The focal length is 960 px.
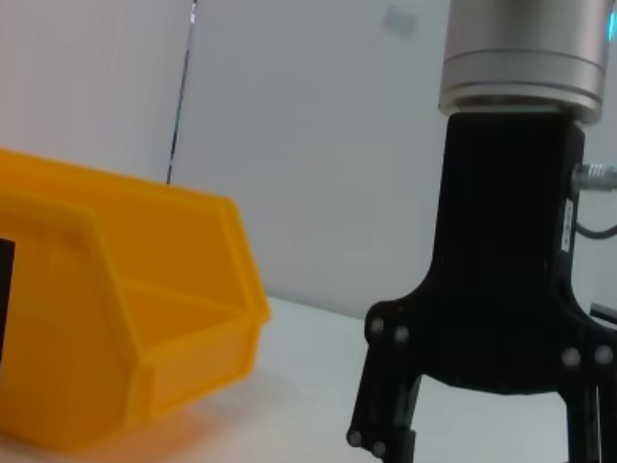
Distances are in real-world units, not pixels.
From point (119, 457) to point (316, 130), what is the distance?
1.537 ft

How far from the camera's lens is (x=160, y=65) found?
0.874 metres

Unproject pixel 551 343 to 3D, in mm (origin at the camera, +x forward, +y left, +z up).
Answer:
(298, -74, -34)

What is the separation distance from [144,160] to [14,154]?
29.6 centimetres

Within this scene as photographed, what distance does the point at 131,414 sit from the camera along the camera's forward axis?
0.425m

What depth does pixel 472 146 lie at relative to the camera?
0.306 m

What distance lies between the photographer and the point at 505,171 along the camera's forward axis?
30.2 centimetres

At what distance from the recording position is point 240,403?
0.570 m

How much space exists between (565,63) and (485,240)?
5.9 centimetres

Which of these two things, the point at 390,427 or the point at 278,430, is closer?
the point at 390,427

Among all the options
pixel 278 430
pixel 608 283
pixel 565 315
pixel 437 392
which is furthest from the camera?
pixel 608 283

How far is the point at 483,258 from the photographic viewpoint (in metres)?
0.306

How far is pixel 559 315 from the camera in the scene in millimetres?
297

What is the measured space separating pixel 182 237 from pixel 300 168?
1.138ft

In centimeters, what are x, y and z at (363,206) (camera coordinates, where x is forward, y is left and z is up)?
(86.5, -5.0, 2.3)

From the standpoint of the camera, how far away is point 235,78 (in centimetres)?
89.5

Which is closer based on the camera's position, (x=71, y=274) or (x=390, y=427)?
(x=390, y=427)

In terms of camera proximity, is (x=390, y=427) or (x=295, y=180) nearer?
(x=390, y=427)

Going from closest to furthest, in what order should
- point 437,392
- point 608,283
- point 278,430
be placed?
point 278,430, point 437,392, point 608,283

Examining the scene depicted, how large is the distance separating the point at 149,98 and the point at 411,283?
28.9 centimetres

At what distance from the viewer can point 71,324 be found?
16.95 inches

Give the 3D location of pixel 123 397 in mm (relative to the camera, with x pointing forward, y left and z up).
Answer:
(422, 81, -73)

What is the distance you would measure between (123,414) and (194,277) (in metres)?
0.134
